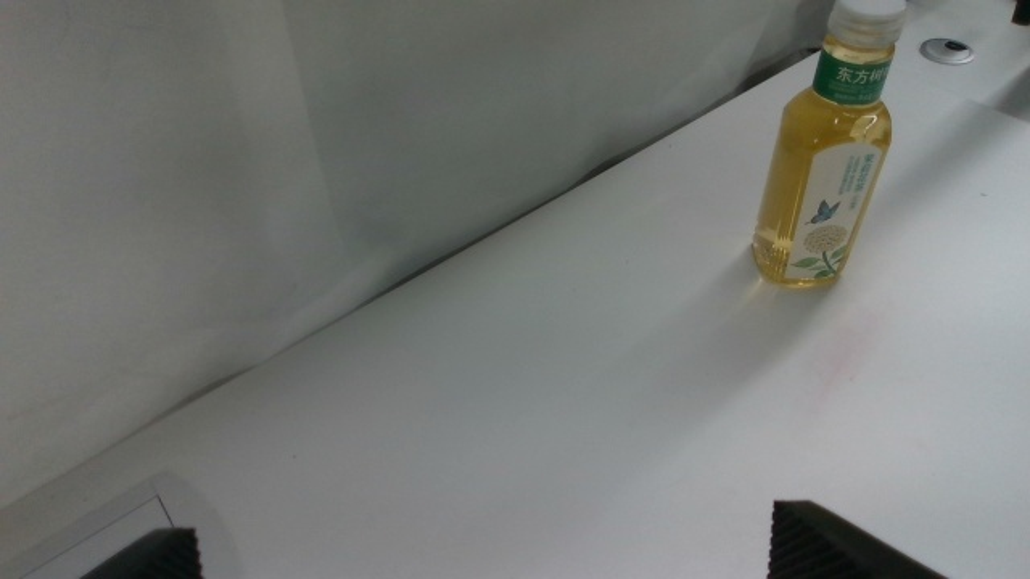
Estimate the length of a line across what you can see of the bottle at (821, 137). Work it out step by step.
Physical size ≈ 6.5 cm
Endpoints: (779, 127), (886, 153)
Size in pixels = √((886 − 779)² + (153 − 127)²) = 110 px
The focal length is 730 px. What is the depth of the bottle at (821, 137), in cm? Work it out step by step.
Depth = focal length × physical size ÷ size in pixels = 730 × 6.5 ÷ 110 = 43.1 cm
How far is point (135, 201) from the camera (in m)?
0.370
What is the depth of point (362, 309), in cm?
52.9
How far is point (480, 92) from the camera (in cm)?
48.7
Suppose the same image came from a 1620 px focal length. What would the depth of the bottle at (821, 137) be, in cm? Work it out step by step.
Depth = focal length × physical size ÷ size in pixels = 1620 × 6.5 ÷ 110 = 95.7 cm
